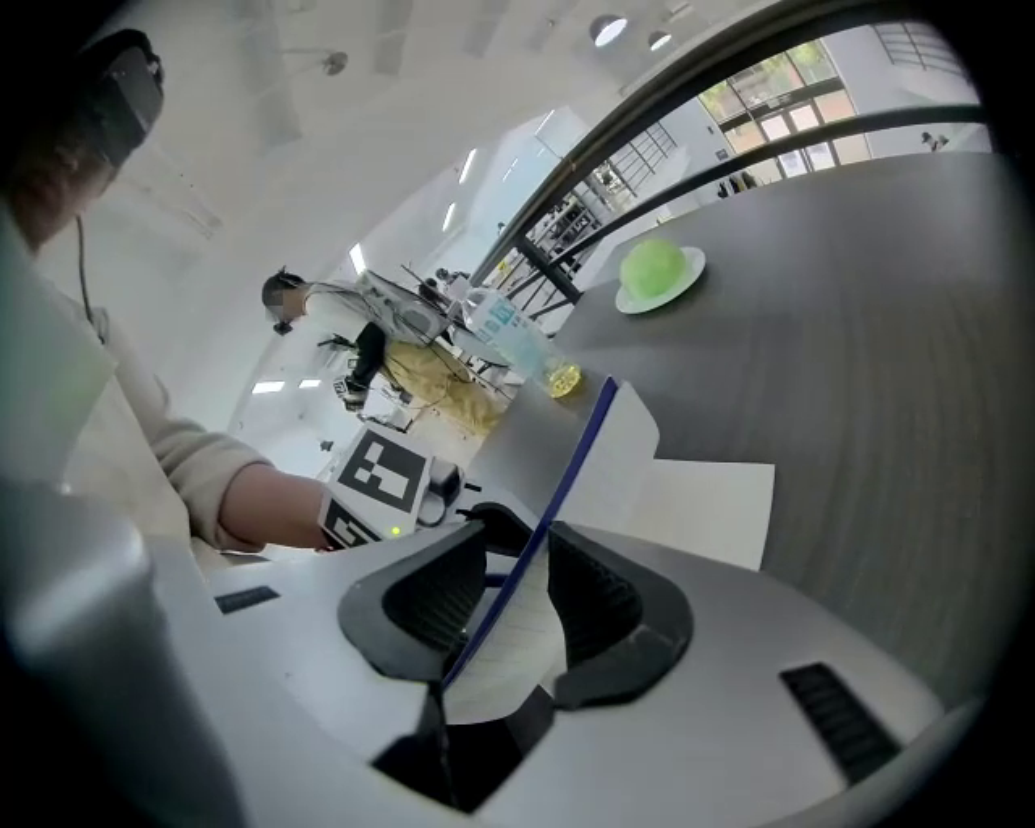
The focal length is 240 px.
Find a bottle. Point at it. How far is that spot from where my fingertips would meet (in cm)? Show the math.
Where the fingertips would meet: pixel (502, 518), depth ≈ 10.7 cm
Bottle: pixel (497, 324), depth ≈ 29.0 cm
Ahead = object depth - fingertip depth = 29.0 - 10.7 = 18.3 cm
Right of the fingertips ≈ -1.8 cm
Down from the fingertips ≈ -14.9 cm
Total distance = sqrt(ahead^2 + right^2 + down^2) = sqrt(18.3^2 + (-1.8)^2 + (-14.9)^2) = 23.7 cm
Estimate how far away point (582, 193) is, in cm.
284.2
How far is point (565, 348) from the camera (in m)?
0.450
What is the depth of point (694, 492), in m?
0.149
